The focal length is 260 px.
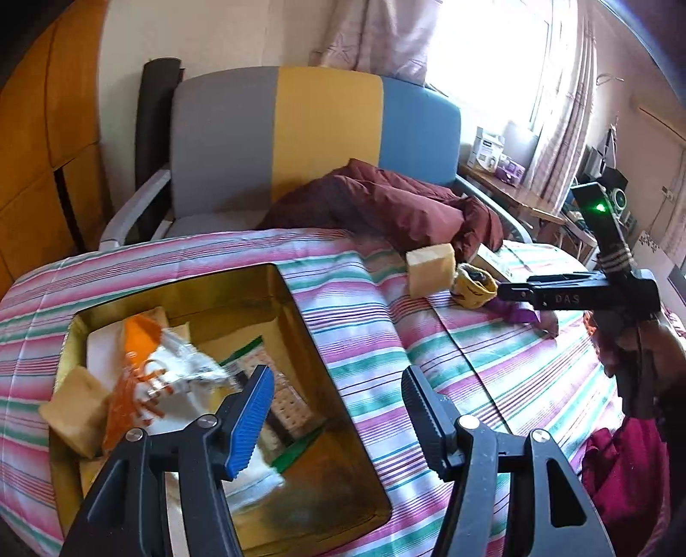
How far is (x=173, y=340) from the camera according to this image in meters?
0.155

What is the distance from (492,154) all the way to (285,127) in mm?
1055

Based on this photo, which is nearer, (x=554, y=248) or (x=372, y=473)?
(x=372, y=473)

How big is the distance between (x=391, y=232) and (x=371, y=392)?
0.261 metres

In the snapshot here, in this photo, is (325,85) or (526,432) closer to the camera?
(526,432)

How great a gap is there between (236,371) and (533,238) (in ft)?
4.968

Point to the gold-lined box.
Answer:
(284, 314)

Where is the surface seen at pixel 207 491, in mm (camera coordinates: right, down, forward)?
(-31, 46, 45)

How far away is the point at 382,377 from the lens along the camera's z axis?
0.853 ft

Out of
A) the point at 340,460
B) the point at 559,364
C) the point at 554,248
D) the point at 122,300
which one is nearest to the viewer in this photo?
the point at 340,460

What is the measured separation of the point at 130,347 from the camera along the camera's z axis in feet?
0.420

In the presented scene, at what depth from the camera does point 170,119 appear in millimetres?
624

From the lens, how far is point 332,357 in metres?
0.273

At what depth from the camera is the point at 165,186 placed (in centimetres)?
75.2

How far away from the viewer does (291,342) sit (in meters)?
0.278

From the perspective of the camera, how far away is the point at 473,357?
0.964 ft

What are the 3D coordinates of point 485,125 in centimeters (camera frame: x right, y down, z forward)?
(83.4, -97.6, 106.8)

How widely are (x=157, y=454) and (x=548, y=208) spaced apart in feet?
5.546
